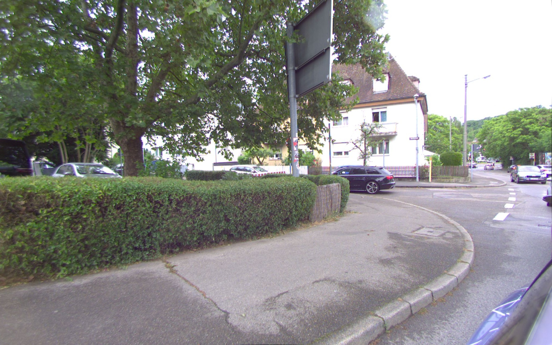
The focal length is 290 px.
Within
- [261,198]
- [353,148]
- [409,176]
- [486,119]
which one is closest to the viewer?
[261,198]

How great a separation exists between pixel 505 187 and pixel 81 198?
75.1ft

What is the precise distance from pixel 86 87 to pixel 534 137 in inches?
2777

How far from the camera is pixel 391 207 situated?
30.3 ft

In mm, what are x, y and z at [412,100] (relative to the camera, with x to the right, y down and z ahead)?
(12117, -5743, 24655)

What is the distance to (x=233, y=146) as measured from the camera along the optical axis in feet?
38.4

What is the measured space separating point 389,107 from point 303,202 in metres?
22.7

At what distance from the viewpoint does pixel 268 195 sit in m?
5.14

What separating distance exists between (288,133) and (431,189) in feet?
35.7

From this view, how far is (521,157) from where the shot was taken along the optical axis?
219 ft

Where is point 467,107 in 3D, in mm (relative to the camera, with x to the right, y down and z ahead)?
(19364, -5882, 28296)

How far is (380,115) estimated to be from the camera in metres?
26.2

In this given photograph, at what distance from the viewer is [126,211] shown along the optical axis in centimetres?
362

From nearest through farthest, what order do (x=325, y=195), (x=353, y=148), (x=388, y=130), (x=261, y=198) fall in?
(x=261, y=198) < (x=325, y=195) < (x=388, y=130) < (x=353, y=148)

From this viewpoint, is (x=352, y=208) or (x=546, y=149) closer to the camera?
(x=352, y=208)

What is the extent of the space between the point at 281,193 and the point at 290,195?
239 mm

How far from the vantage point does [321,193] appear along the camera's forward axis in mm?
7002

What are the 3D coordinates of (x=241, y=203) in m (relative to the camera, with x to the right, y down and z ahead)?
(-0.51, 0.55, 4.79)

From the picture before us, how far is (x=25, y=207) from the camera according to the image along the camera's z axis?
3.05 m

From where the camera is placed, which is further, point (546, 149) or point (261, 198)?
point (546, 149)

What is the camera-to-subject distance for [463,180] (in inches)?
812

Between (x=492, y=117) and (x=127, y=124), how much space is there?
87345mm

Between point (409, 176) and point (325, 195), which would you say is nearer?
point (325, 195)
